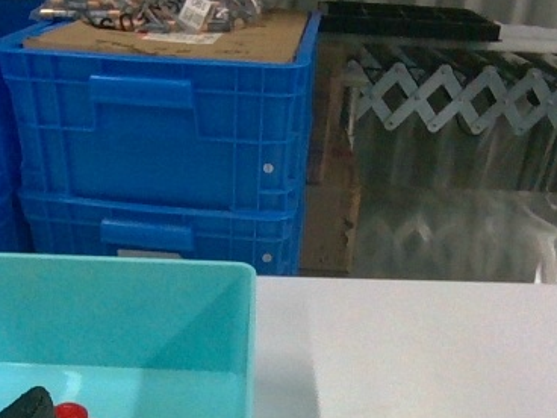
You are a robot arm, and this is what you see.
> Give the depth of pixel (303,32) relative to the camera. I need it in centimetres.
That's 82.9 cm.
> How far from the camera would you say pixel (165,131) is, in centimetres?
About 63.4 cm from the camera.
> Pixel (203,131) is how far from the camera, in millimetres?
Approximately 633 mm.
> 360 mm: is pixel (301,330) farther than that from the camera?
Yes
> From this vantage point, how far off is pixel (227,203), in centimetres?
Estimated at 66.5 cm.
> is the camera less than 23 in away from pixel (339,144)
No
